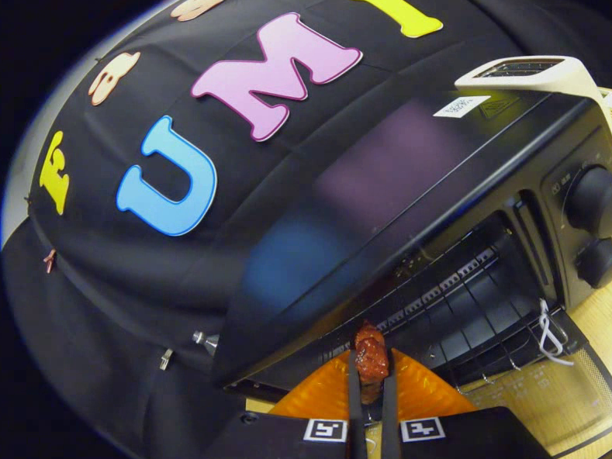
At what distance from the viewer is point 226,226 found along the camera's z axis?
25.26 inches

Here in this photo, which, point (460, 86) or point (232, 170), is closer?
point (460, 86)

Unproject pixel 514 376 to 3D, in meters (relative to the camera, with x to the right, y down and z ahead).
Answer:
(0.167, 0.144, 0.123)

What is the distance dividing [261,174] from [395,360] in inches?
21.66

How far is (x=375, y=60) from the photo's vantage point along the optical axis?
17.75 inches

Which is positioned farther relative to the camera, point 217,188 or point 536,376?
point 217,188

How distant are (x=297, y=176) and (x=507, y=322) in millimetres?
525

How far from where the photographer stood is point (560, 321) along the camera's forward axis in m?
0.115

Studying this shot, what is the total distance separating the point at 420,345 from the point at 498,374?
0.102 metres

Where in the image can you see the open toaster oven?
[408,215]

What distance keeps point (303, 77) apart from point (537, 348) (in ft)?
2.193

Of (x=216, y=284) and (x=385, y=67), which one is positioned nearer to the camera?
(x=385, y=67)

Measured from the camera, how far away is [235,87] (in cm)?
49.7

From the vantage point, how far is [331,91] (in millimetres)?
499

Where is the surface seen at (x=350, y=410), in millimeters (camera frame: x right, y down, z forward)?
(11, 76, 70)

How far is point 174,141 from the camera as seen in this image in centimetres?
55.6

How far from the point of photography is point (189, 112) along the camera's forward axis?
52.6cm

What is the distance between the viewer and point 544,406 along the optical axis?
7.7 cm
